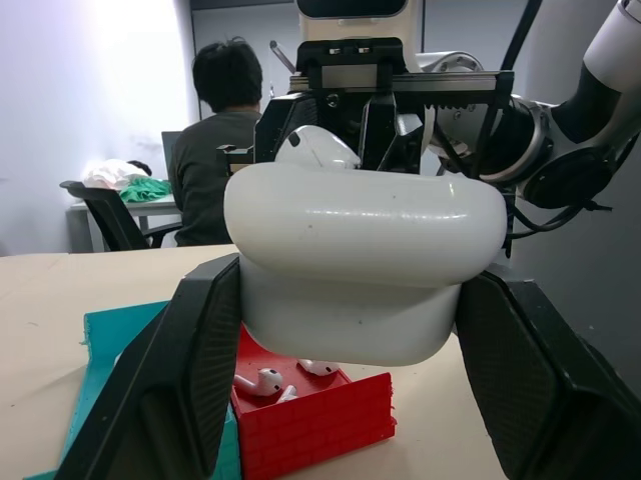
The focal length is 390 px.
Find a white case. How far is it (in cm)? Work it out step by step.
Location: (364, 261)
Endpoints: (240, 256), (475, 275)
Span in pixels = sqrt((475 - 240)**2 + (275 - 256)**2) = 236 px
Actual span ~ 4.7 cm
Depth = focal length * actual span / span in pixels = 390 * 4.7 / 236 = 7.8 cm
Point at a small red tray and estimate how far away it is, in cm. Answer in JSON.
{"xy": [321, 415], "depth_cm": 18.3}
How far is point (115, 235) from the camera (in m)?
0.974
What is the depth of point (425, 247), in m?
0.071
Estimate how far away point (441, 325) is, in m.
0.087
